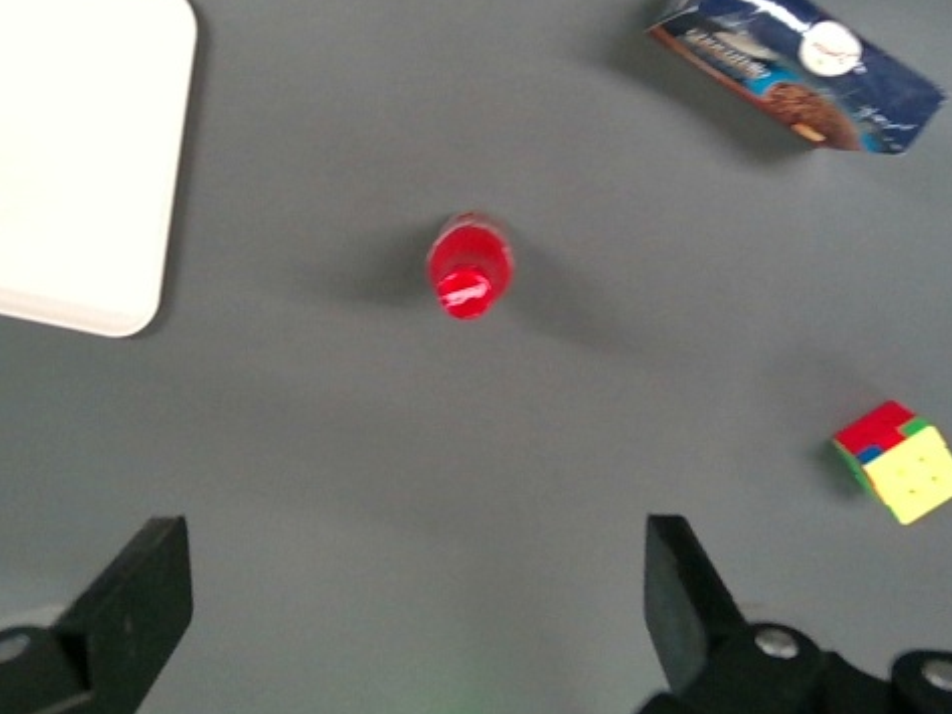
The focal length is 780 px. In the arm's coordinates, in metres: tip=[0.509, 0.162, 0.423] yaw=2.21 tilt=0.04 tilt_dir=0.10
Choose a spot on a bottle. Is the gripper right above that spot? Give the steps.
Bottle: pixel (469, 262)
Spot straight below the gripper: (451, 289)
Gap right in the picture ≈ 0.010 m
Gap up in the picture ≈ 0.010 m
Picture right, in the arm's axes = (cos(yaw), sin(yaw)) = (cos(2.21), sin(2.21)) = (-0.597, 0.803)
Picture up, in the arm's axes = (-sin(yaw), cos(yaw)) = (-0.803, -0.597)
Move = gap right × picture right + gap up × picture up = 0.010 × (-0.597, 0.803) + 0.010 × (-0.803, -0.597) = (-0.014, 0.002) m
Goal = tip + move = (0.509, 0.162) + (-0.014, 0.002) = (0.495, 0.164) m
Distance to move = √((-0.014)² + 0.002²) = 0.014 m
Lined up (within 0.02 m)? 0.014 < 0.02, so yes
